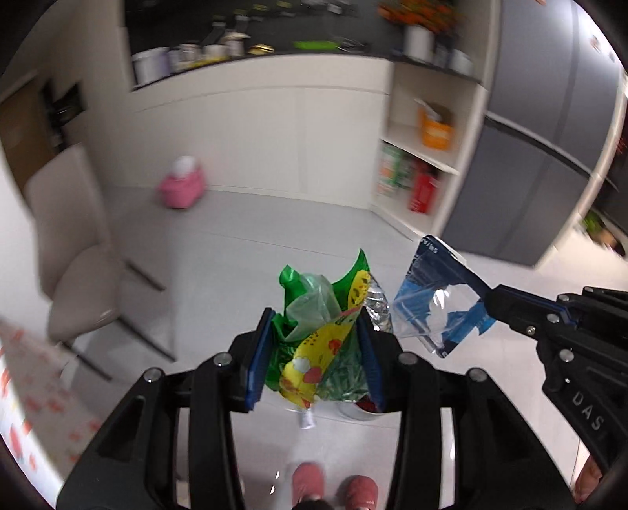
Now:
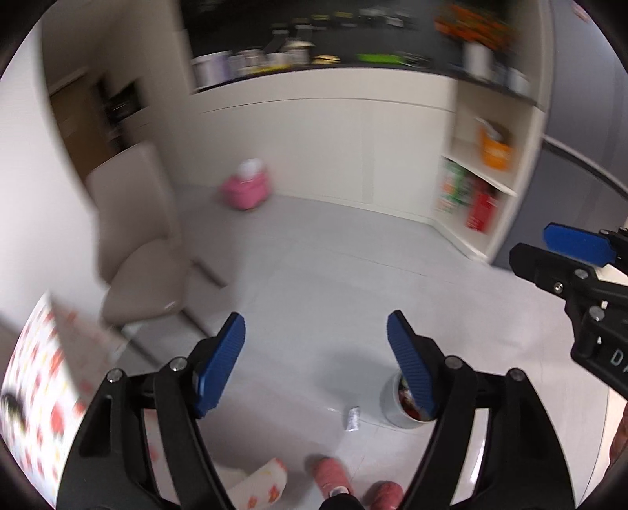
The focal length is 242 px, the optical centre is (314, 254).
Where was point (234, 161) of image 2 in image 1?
[169, 159]
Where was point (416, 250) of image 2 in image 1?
[356, 236]
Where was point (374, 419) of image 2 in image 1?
[329, 413]
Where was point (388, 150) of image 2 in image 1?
[323, 137]
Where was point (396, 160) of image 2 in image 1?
[331, 146]
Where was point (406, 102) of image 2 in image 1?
[341, 87]
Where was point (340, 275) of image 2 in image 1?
[278, 267]
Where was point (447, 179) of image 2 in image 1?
[386, 163]
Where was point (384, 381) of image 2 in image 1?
hidden
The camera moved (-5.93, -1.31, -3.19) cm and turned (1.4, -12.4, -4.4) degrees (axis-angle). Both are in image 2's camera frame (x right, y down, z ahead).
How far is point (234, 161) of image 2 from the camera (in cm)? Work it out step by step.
Match in image 1: (169, 159)
Lens distortion: too large to triangulate
Estimated depth ≈ 176.3 cm
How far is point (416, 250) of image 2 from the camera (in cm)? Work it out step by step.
Match in image 1: (356, 236)
Lens distortion: too large to triangulate
Estimated depth ≈ 126.3 cm
